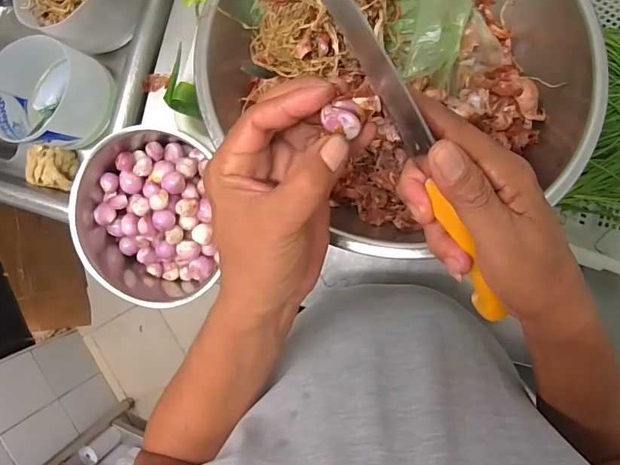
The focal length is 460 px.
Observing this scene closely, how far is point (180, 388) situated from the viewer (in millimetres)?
339

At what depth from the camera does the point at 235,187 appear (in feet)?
0.860

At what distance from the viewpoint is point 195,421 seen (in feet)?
1.114

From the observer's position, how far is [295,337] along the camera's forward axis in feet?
1.321

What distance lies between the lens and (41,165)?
605mm

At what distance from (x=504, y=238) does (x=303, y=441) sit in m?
0.175

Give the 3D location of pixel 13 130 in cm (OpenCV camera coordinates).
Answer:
(-40.6, -15.1, 53.6)

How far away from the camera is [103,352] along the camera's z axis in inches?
57.22

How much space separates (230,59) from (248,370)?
0.295 m

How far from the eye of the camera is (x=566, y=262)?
0.219m

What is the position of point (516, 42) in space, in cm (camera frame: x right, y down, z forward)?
(21.5, -19.4, 41.0)

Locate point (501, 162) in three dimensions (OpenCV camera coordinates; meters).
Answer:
(0.100, -0.037, 0.223)

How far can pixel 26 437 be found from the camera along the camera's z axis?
1.000 metres

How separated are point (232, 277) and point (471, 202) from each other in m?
0.145

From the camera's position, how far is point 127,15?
56.9cm
